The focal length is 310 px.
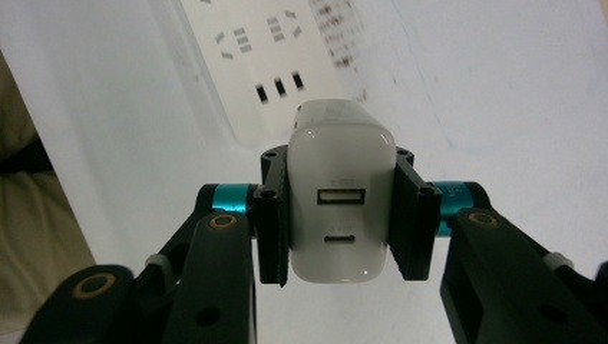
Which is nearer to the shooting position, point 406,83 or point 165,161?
point 165,161

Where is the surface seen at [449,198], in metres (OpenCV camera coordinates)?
(0.042, 0.008, 0.088)

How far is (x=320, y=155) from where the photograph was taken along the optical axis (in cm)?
9.0

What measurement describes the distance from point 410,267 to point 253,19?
0.203 metres

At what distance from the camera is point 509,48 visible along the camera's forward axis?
0.285m

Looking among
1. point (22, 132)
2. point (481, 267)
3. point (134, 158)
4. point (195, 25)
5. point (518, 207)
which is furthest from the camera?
point (22, 132)

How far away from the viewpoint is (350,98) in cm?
26.2

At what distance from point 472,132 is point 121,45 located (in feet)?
0.983

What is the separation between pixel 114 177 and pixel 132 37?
0.107 meters

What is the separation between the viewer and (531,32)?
0.945ft

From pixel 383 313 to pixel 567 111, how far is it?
0.256 metres

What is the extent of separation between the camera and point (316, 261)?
100mm

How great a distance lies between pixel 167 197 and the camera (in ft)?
0.787

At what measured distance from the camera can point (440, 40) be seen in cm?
27.5

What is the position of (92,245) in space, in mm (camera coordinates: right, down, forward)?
(-158, 56, 232)

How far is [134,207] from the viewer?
0.775 feet

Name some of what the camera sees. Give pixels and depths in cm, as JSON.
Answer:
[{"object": "strip", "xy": [245, 65], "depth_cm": 22.2}, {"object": "white USB charger", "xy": [340, 208], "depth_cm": 9.5}]

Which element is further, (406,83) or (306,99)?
(406,83)
